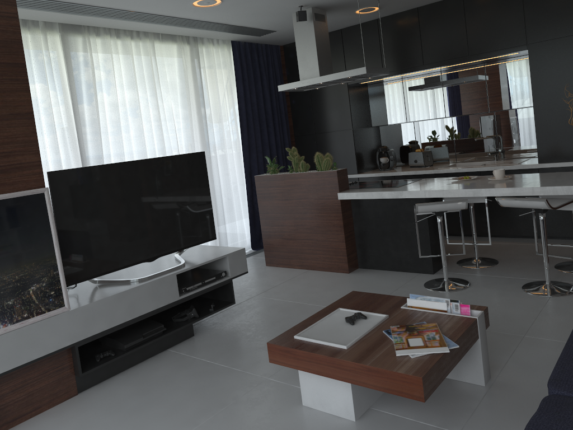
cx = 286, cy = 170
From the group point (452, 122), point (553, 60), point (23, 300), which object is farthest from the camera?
point (452, 122)

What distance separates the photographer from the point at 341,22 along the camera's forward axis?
5.67 metres

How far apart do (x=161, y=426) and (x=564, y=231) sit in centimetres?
410

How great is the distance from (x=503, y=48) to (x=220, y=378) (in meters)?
4.06

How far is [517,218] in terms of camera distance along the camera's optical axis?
16.5ft

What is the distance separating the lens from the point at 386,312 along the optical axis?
2601 mm

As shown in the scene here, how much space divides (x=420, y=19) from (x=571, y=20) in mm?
1470

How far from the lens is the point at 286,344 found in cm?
235

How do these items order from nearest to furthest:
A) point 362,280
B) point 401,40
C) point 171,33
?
point 362,280 < point 171,33 < point 401,40

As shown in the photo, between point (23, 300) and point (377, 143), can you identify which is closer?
point (23, 300)

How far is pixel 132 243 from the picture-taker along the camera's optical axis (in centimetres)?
334

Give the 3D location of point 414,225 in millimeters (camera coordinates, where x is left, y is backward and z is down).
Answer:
(-1112, -4282, 472)

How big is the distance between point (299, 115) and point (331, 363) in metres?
4.71

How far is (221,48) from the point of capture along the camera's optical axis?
5907 millimetres

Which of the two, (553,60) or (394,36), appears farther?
(394,36)

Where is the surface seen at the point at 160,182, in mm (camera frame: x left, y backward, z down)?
(900, -3540, 85)

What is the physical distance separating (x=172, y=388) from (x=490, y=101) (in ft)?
14.6

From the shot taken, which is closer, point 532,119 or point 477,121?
point 532,119

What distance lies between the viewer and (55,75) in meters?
4.39

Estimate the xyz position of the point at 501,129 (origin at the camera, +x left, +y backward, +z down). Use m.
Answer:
(-2.46, -5.66, -0.48)

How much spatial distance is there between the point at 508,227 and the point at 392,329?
329 cm

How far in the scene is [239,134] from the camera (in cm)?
607

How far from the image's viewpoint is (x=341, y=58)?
6.08 m
